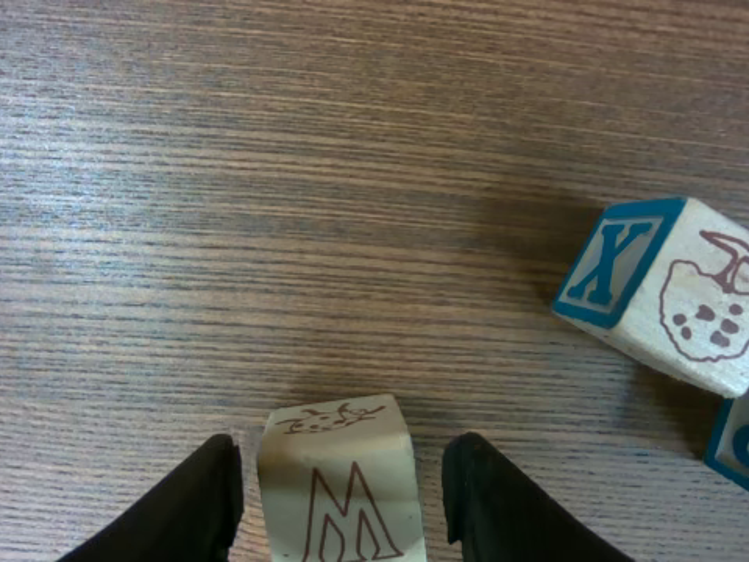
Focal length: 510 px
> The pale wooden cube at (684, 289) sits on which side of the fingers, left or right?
Right.
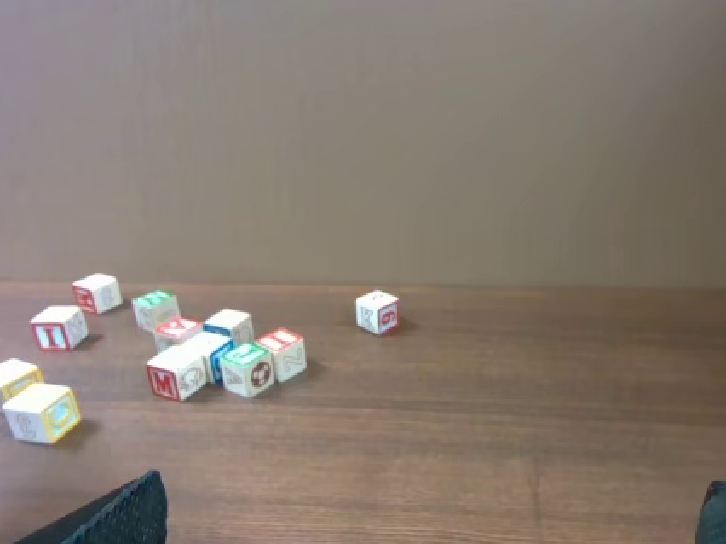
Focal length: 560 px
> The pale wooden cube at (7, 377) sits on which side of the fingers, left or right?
Left.
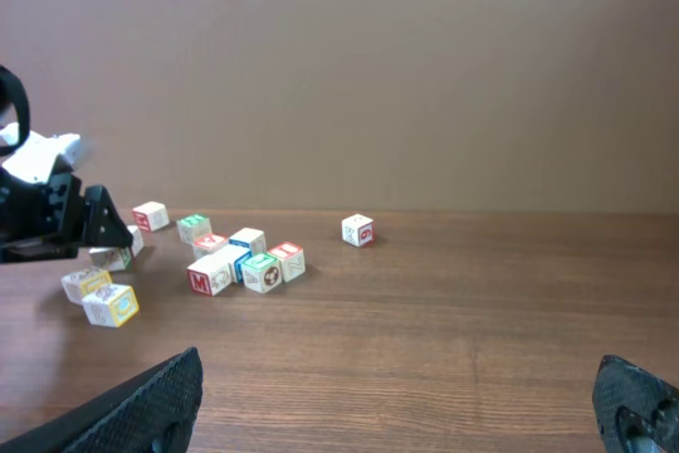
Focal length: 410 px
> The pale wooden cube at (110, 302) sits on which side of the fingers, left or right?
Left.
